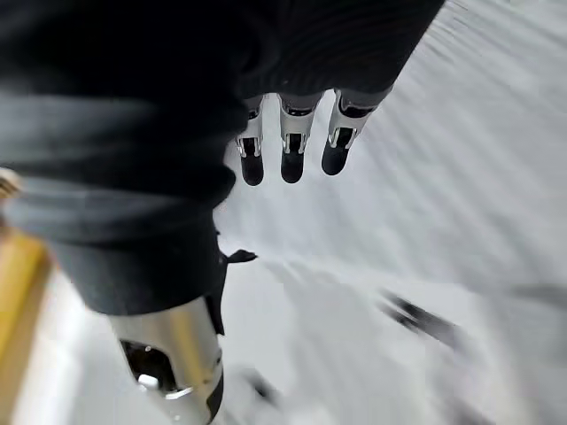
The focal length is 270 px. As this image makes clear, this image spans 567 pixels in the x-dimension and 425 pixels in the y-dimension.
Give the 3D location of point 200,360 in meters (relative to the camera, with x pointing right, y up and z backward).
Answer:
(-0.021, -0.038, -0.074)

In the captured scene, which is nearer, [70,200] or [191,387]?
[70,200]

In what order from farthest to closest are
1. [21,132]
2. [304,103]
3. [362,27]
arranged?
[304,103], [362,27], [21,132]

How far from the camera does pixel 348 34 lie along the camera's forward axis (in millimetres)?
66

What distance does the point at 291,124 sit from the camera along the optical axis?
0.143 metres

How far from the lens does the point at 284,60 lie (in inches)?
2.70

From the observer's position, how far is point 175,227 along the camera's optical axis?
5.9 cm

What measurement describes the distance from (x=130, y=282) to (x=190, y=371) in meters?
0.033

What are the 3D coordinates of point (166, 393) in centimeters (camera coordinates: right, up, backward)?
(-3.0, -4.7, -7.3)

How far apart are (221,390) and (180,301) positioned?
0.145ft

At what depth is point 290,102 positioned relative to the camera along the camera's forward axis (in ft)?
0.389

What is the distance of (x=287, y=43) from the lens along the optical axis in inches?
2.52

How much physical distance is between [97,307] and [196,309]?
0.022m

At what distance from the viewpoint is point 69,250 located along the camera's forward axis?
0.173 feet

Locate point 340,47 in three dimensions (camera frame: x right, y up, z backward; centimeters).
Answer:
(1.7, 4.5, -6.9)

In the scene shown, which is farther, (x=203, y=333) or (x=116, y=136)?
(x=203, y=333)

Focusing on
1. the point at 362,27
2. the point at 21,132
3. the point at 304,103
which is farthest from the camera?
the point at 304,103

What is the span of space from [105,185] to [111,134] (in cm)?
1.1

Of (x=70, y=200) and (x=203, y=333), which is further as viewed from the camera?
(x=203, y=333)

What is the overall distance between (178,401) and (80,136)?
73 mm

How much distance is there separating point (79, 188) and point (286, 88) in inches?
2.34

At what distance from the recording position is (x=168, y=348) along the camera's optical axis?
0.221ft

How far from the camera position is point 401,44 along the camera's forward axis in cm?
7.2
